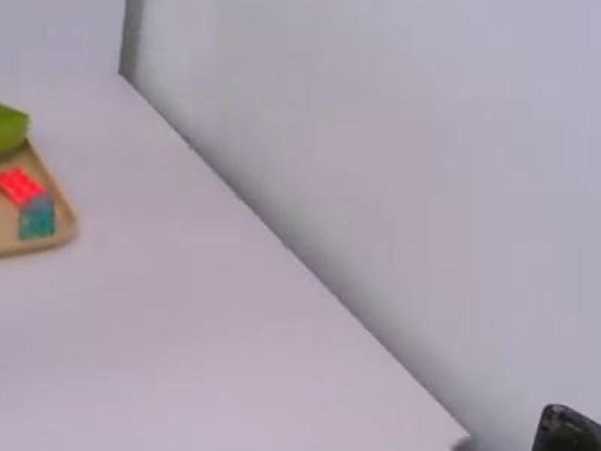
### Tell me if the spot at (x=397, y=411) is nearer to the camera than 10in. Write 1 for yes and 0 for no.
0

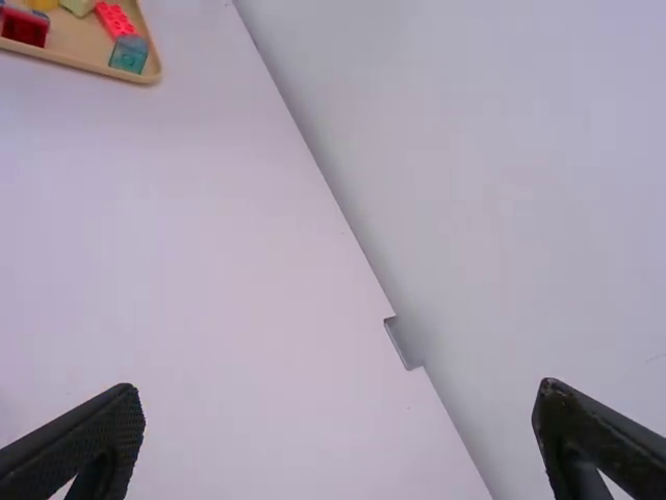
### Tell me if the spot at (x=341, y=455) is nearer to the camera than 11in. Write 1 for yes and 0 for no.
0

